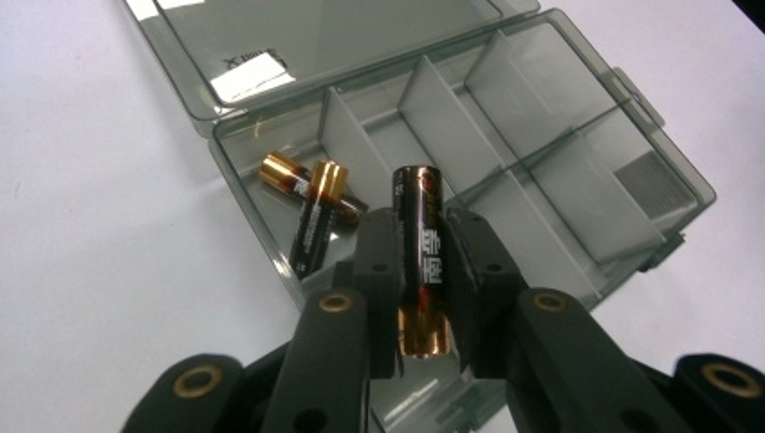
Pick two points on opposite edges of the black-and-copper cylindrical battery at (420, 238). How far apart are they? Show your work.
Real size ≈ 5.1 cm
Edge pixels: (417, 166), (425, 355)
Size in pixels = √((425 − 417)² + (355 − 166)²) = 189 px
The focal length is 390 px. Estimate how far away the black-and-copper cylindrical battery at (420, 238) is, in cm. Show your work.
Distance = focal length × real size / size in pixels = 390 × 5.1 / 189 = 10.5 cm
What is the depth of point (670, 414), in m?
0.047
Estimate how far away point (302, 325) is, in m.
0.065
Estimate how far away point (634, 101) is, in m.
0.210
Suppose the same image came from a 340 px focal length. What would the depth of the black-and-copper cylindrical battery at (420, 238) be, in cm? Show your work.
Distance = focal length × real size / size in pixels = 340 × 5.1 / 189 = 9.2 cm
